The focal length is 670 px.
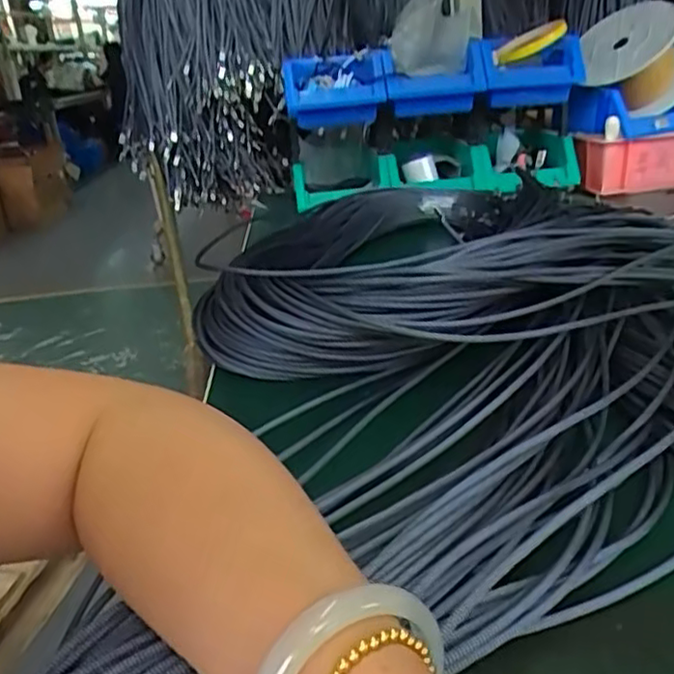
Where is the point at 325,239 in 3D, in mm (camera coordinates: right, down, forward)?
(-12, -103, 711)

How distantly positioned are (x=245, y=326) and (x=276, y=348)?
0.100 feet

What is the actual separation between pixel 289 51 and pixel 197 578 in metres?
1.110

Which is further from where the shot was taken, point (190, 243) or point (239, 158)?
point (190, 243)

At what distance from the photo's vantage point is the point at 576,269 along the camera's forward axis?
17.98 inches

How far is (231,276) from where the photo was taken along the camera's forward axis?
518mm

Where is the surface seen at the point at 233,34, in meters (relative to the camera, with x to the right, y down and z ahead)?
(-0.176, -0.514, 1.143)

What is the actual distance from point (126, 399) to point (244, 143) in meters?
1.034

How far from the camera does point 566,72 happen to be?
0.829 m

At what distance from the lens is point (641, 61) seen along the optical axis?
2.913 feet

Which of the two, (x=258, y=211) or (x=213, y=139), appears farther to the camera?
(x=213, y=139)

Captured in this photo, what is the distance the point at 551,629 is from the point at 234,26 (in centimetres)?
112.3

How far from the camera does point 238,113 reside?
1.197 metres

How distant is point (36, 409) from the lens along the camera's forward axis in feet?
0.901

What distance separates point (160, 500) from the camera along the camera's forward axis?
0.247 meters

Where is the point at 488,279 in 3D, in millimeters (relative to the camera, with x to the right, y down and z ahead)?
(98, -37, 435)

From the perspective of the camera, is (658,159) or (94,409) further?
(658,159)

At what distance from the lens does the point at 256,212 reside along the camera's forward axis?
41.75 inches

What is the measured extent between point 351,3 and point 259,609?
1.179 metres

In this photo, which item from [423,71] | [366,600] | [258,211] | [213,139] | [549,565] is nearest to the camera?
[366,600]

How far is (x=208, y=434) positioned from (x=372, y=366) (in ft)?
0.673

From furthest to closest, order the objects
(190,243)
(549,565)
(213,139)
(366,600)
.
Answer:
1. (190,243)
2. (213,139)
3. (549,565)
4. (366,600)

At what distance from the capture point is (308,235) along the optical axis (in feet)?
2.412
